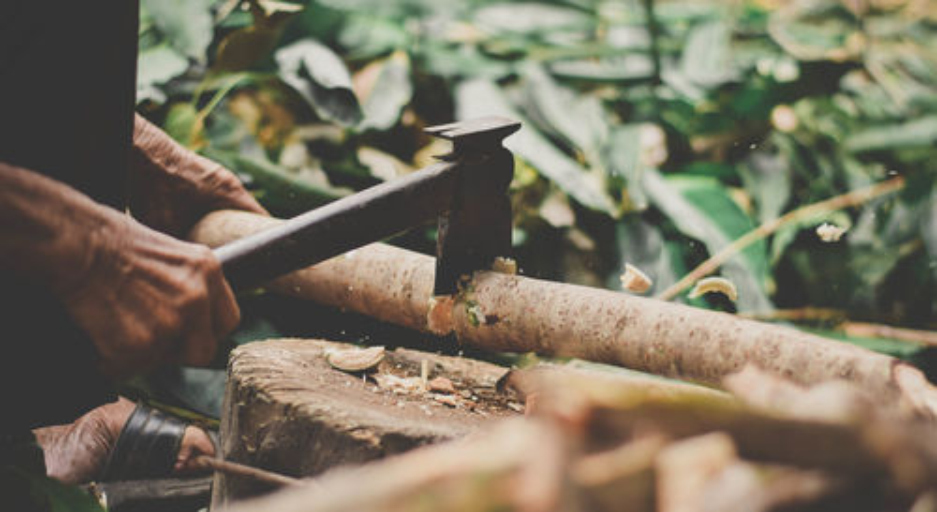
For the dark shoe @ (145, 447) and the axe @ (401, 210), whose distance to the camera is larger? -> dark shoe
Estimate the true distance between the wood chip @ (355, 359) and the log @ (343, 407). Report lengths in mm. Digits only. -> 102
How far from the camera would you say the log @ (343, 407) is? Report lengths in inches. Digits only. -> 33.1
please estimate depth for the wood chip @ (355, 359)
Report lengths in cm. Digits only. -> 94.0
